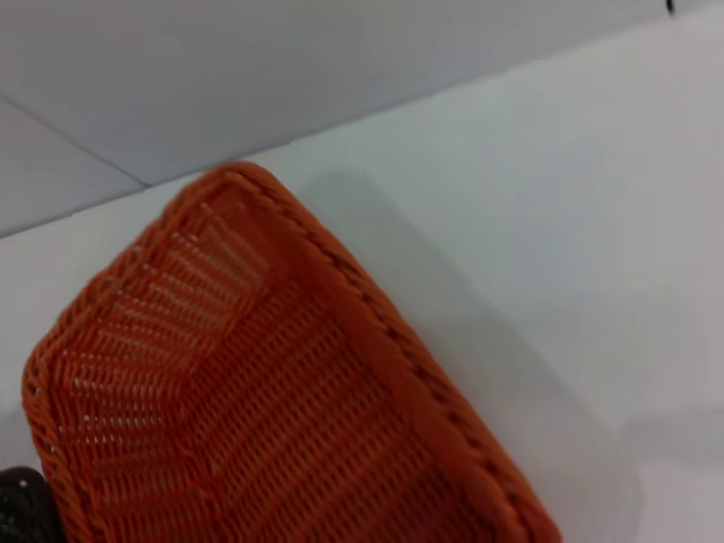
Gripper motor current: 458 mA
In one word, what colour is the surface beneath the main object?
White
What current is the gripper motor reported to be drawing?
458 mA
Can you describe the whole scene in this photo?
An empty woven basket with a braided rim rests on a plain, pale surface, partly cut off by the bottom of the frame. A light grey panelled area runs across the top, and a dark object shows at the lower left edge. The picture is slightly blurry.
Camera distance of point (524, 370)? (Unit: inches)
14.1 inches
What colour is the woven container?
The woven container is reddish-orange.
